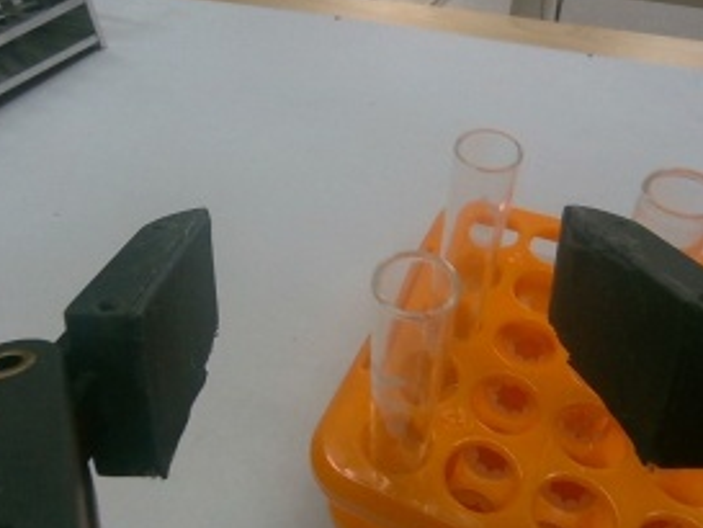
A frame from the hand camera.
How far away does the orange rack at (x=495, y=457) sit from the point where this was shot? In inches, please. About 5.7 in from the camera.
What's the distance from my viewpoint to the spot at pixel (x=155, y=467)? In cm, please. The depth is 7.7 cm.
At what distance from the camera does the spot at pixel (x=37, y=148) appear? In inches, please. Roughly 13.3 in.
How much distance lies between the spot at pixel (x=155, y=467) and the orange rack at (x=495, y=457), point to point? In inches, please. My estimate is 3.8 in.
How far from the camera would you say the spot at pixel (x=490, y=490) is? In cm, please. The spot at pixel (x=490, y=490) sits about 14.0 cm away.
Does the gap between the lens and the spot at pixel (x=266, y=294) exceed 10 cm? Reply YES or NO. YES
